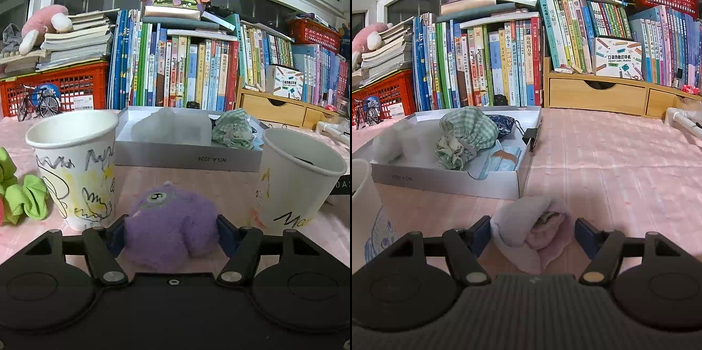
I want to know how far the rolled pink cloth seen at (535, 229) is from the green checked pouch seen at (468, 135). Roughly 16.1 cm.
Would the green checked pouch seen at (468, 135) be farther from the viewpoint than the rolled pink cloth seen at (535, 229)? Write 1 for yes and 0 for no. 1
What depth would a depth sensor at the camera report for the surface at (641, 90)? Roughly 38.6 cm from the viewpoint.
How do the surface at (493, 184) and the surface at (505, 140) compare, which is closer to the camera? The surface at (493, 184) is in front.
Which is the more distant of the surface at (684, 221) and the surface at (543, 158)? I think the surface at (543, 158).
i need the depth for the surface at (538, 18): Looks like 35.0 cm.
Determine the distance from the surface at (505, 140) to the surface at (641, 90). Best guess: 34.4 cm.
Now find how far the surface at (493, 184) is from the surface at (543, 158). Estimated: 9.9 cm.
